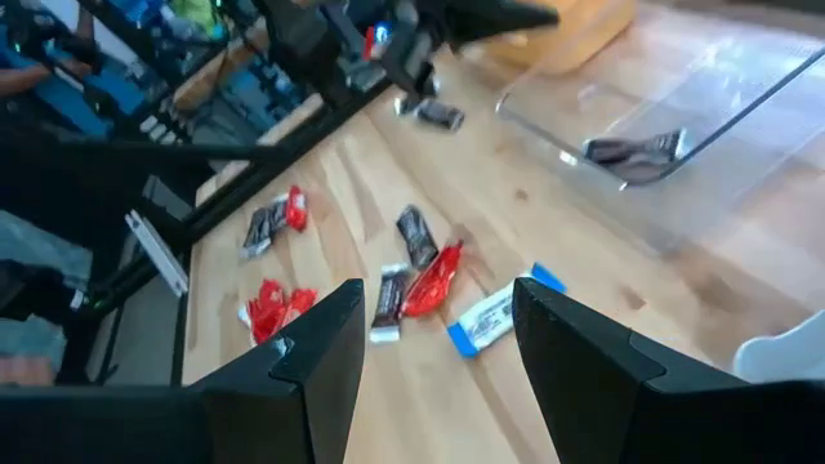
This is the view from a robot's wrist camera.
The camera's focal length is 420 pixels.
Looking through the gripper camera, what's the vertical distance between the gripper's aim line and the blue-and-white candy @ [496, 313]?
Options: down 12.0 cm | up 12.0 cm

down 12.0 cm

how far is the red candy @ [432, 280] away from the gripper tips
Options: 12.4 cm | 26.5 cm | 57.0 cm

26.5 cm

How far does the hand need to go straight ahead to be even with the blue-and-white candy @ [496, 313]?
Options: 100.1 cm | 32.8 cm | 57.3 cm | 18.8 cm

18.8 cm

Figure out whether the blue-and-white candy @ [496, 313] lies left or right of the hand.
Options: right | left

right

